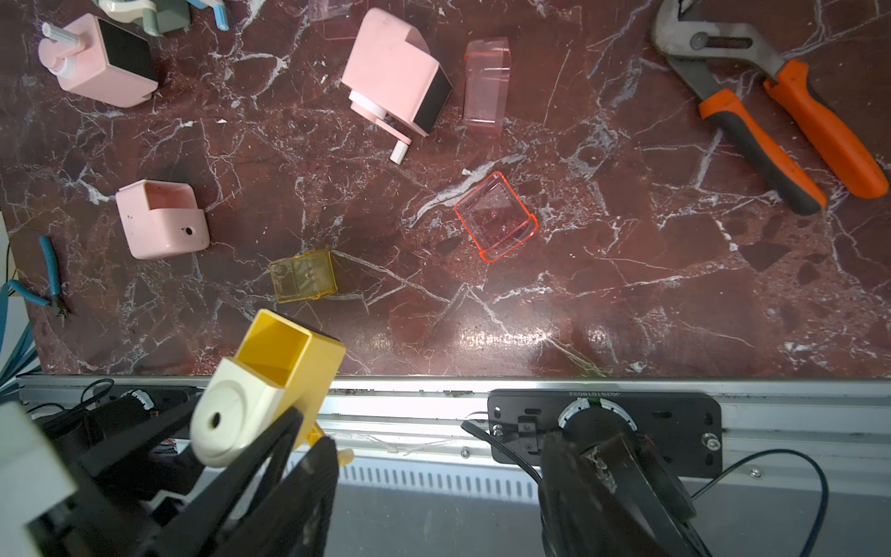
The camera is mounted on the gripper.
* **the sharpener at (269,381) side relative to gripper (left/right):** left
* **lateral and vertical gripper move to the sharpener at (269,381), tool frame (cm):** 10.3 to the left, then 5.0 down
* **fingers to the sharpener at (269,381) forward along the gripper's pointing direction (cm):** 7.9
